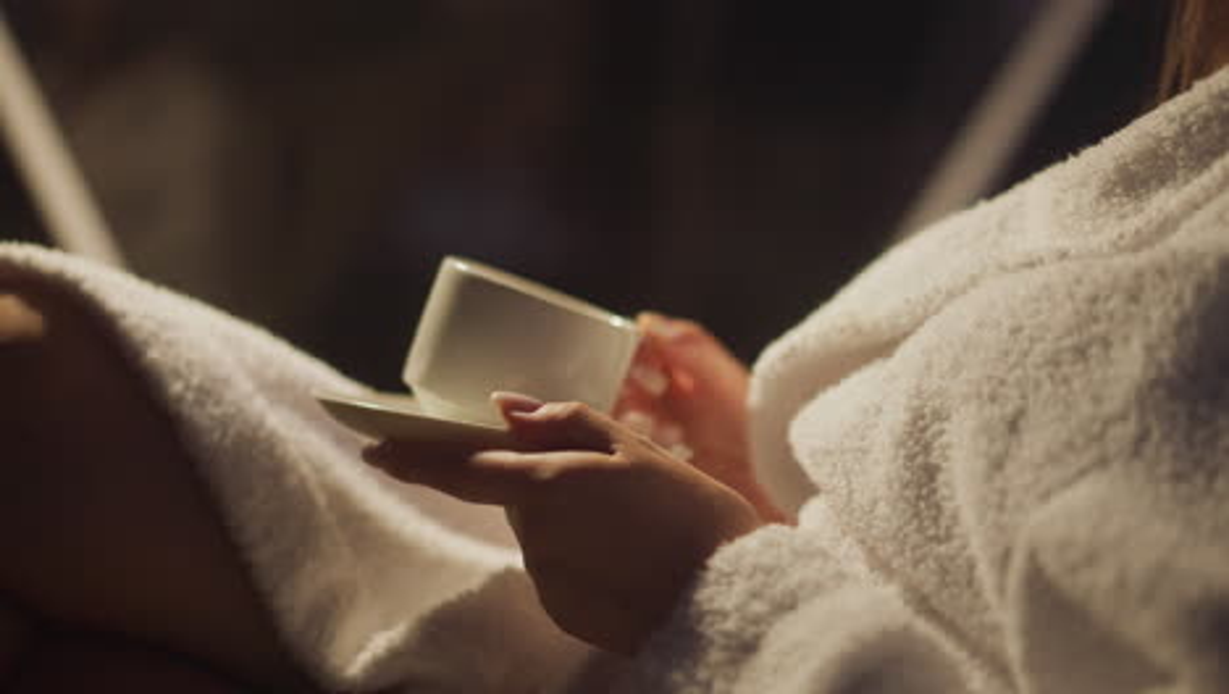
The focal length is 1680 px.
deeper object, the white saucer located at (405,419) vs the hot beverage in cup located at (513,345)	The hot beverage in cup.
